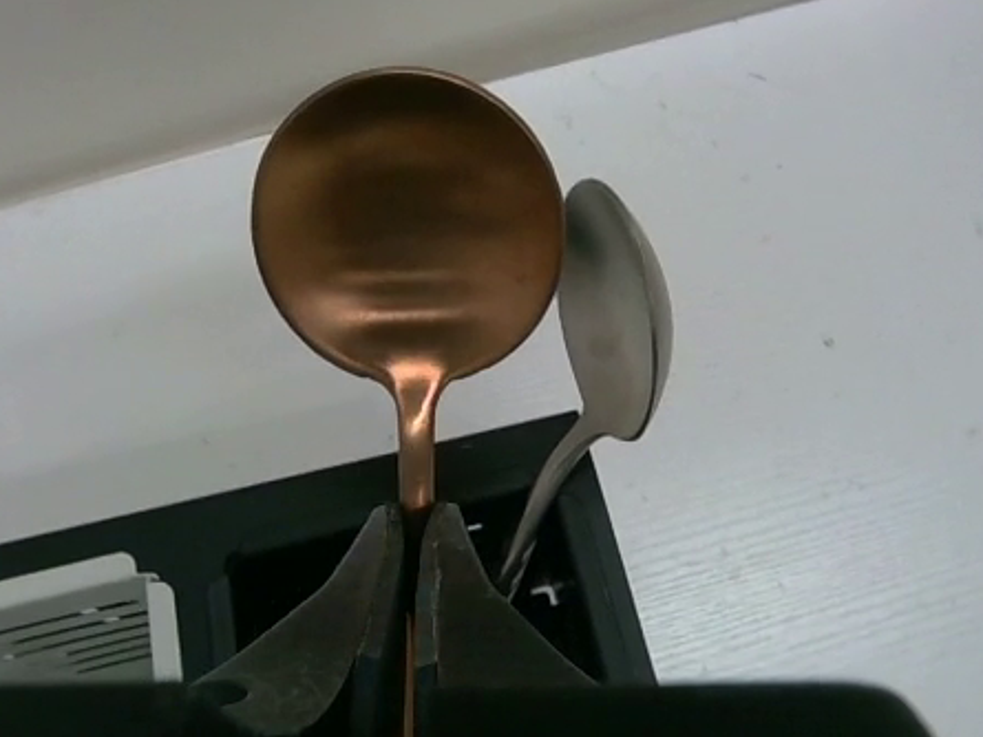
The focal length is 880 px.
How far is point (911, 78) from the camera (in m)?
0.384
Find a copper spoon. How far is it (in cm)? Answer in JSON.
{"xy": [407, 195], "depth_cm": 13.9}
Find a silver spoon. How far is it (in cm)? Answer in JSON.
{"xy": [612, 296], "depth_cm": 15.0}
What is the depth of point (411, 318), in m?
0.140
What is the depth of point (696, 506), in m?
0.320
